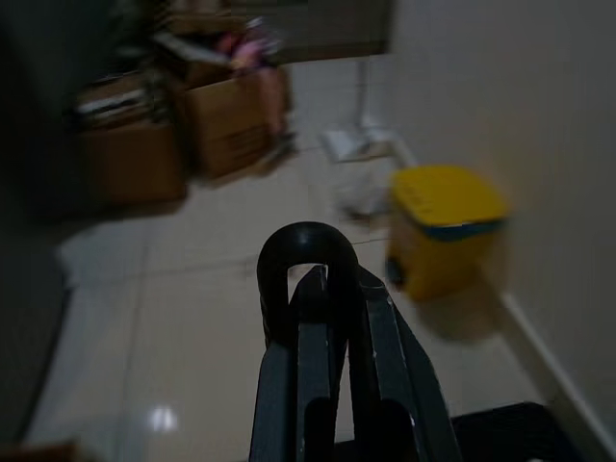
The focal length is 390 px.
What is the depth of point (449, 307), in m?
0.96
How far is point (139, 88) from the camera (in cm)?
109.4
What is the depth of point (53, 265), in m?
0.94
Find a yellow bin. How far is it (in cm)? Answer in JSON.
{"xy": [441, 220], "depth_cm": 80.9}
